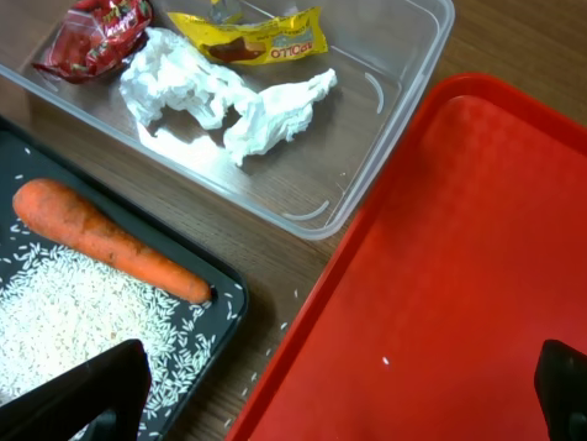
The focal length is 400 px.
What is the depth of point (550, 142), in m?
0.348
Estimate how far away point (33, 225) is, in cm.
27.7
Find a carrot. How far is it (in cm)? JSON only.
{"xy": [53, 210], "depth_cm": 27.6}
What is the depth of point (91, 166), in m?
0.319
